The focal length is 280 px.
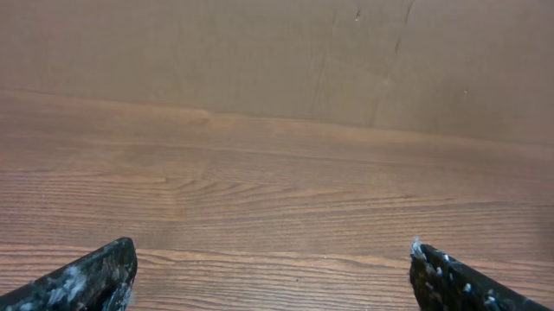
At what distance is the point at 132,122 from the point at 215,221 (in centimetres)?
29.9

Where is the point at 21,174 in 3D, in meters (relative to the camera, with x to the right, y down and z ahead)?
(-0.327, 0.023, 0.354)

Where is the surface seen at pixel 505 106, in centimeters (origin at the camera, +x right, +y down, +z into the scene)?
(54.2, -11.8, 66.4)

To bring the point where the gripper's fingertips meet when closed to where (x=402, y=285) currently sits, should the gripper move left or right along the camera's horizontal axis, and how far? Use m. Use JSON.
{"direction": "right", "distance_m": 0.132}

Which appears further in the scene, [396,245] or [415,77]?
[415,77]

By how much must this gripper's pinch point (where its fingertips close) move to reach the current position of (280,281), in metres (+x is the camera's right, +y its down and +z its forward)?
(0.004, 0.090, 0.181)

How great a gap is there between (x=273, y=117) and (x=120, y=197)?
35.8 cm

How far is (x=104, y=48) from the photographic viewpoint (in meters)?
0.534

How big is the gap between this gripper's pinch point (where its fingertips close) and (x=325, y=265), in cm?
22.8

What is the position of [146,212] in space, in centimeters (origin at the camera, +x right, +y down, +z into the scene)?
(-15.4, 6.7, 32.8)

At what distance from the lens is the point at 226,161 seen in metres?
0.446

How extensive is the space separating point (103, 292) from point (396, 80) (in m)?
0.649

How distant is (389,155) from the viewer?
21.48 inches

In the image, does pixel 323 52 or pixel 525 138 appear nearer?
pixel 323 52

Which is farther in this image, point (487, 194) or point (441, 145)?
point (441, 145)

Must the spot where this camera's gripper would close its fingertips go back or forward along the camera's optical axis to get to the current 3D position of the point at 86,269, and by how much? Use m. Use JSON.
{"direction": "back", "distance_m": 0.025}

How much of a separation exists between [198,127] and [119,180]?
19.4 centimetres

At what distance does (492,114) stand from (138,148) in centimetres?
77.7

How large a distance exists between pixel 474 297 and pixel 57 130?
0.570 metres

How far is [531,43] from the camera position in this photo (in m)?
0.594

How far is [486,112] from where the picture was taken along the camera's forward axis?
0.668 m

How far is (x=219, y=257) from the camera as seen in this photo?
29.0 centimetres

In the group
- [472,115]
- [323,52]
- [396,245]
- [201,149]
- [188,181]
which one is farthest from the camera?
[472,115]

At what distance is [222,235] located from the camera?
31.6cm

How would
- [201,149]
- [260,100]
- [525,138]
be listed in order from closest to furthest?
[201,149], [260,100], [525,138]

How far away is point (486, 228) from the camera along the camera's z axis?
0.393 metres

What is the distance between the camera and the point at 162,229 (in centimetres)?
31.1
